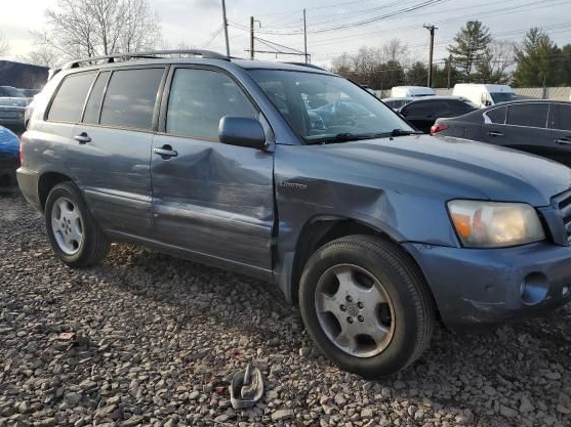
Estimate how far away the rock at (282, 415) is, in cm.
246.4
